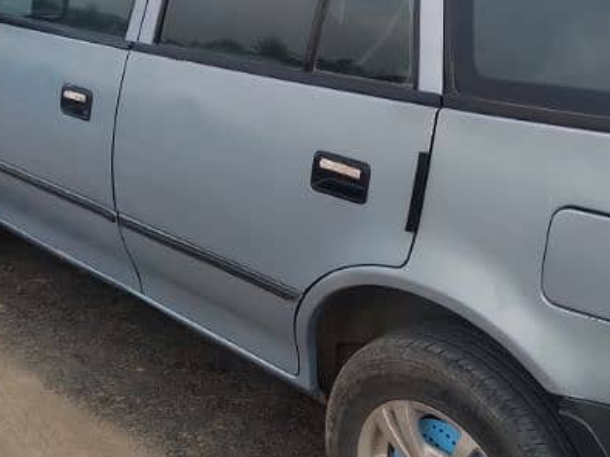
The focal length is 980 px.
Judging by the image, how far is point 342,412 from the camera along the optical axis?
2.38 m

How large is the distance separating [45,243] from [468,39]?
203 cm

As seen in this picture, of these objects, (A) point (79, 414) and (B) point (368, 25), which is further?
(A) point (79, 414)

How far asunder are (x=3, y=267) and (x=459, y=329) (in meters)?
2.75

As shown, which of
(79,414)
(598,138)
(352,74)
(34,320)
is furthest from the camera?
(34,320)

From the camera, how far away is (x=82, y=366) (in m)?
3.53

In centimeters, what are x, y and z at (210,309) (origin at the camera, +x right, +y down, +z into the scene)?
(-28, 24, 291)

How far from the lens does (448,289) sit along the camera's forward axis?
6.72 ft

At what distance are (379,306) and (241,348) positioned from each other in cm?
58

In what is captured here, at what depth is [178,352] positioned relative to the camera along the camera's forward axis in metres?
3.63

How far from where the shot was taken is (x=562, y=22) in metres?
1.95

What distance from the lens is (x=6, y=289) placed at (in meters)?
4.14

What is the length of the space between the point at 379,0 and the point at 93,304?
216 centimetres

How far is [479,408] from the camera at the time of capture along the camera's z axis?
202 cm

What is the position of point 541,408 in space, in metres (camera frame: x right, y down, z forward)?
(0.48, 0.36, 1.97)

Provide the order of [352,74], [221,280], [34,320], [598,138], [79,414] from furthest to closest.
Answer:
[34,320] → [79,414] → [221,280] → [352,74] → [598,138]

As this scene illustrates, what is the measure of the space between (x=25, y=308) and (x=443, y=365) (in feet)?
7.76

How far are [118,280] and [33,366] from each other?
53 centimetres

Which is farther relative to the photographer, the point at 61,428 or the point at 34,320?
the point at 34,320

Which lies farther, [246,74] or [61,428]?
[61,428]

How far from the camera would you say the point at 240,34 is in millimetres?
2627

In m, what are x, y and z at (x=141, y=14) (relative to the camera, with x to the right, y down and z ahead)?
(-0.49, -0.64, 2.91)

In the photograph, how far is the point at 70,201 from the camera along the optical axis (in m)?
3.25
